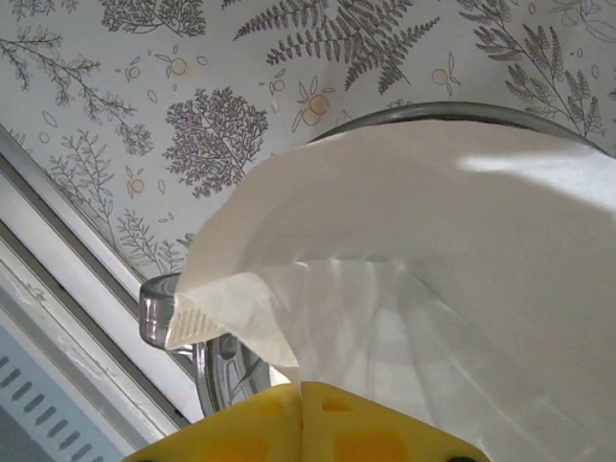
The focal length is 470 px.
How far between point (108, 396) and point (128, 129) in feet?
0.545

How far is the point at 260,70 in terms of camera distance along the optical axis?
259 mm

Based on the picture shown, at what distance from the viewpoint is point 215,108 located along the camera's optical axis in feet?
0.863

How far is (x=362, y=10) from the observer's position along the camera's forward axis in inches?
9.93

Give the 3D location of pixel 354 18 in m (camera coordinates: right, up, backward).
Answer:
(0.025, 0.115, -0.253)

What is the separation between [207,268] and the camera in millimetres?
88

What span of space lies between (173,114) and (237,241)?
0.655 feet

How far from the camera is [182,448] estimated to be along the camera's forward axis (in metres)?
0.066

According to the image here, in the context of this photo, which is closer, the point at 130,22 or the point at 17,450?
the point at 130,22

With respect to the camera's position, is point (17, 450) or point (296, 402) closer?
point (296, 402)

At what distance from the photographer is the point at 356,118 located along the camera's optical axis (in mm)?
261

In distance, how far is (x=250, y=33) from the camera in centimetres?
25.6

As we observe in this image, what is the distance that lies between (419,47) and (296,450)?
0.777 feet

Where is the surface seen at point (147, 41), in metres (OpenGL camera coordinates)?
(-0.090, 0.107, -0.259)

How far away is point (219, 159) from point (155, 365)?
13.2 centimetres

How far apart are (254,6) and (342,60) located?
0.057 meters

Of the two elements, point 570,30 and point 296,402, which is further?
point 570,30

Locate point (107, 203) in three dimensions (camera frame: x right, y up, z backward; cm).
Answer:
(-11.9, 1.6, -27.4)

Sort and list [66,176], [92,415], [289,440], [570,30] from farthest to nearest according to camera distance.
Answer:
[92,415] → [66,176] → [570,30] → [289,440]

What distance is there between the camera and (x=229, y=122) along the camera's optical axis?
264 millimetres

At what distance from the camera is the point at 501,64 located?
253mm

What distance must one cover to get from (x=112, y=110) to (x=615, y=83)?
27.7 cm

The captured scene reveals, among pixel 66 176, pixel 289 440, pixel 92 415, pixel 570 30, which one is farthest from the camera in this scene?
pixel 92 415
